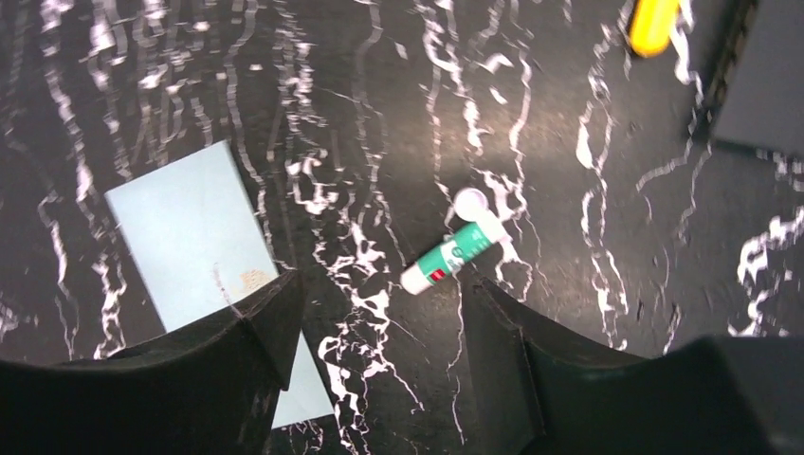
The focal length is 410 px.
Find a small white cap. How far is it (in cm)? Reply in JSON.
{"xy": [470, 204], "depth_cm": 26.9}
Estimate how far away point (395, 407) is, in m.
0.309
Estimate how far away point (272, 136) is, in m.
0.290
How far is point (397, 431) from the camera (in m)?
0.312
